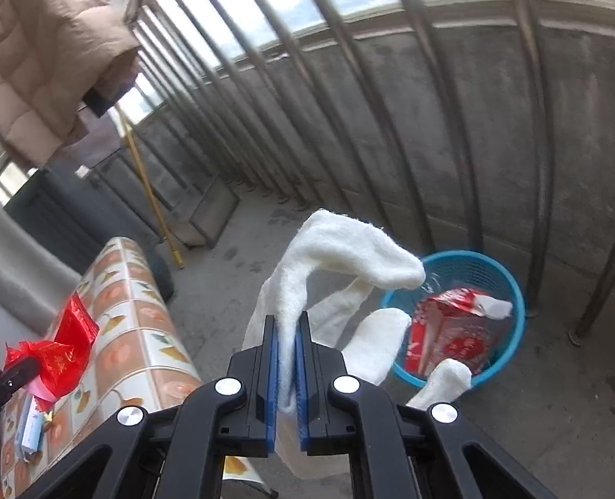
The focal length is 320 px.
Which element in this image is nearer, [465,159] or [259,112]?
[465,159]

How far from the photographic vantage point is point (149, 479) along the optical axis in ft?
0.175

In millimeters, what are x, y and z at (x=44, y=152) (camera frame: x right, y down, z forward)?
(-791, -297, 682)

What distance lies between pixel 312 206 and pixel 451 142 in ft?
2.658

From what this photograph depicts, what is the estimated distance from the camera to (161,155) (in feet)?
5.189

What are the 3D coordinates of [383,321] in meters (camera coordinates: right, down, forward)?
(0.036, 0.034, 0.144)

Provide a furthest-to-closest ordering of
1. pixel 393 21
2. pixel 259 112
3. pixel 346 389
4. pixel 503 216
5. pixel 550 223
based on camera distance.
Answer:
1. pixel 259 112
2. pixel 503 216
3. pixel 393 21
4. pixel 550 223
5. pixel 346 389

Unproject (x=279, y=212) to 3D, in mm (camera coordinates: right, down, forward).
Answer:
(-118, -156, 1320)

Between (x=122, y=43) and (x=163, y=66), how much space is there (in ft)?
2.270

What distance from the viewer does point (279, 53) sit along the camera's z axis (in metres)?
0.763

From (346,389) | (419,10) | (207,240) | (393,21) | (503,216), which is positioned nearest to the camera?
(346,389)

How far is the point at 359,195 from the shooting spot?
1032 millimetres

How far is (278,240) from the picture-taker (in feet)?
3.938

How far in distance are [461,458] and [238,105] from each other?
1.076 metres

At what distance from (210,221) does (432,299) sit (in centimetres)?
113.4

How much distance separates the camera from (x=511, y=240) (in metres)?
0.683

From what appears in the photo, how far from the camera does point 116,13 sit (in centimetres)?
53.7

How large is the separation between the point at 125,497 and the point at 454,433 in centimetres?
7.2

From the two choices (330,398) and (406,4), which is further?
(406,4)

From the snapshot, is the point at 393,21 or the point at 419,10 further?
the point at 393,21

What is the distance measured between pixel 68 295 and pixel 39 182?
0.432 metres

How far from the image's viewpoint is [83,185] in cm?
100.1

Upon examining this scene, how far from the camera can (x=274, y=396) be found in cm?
8.0
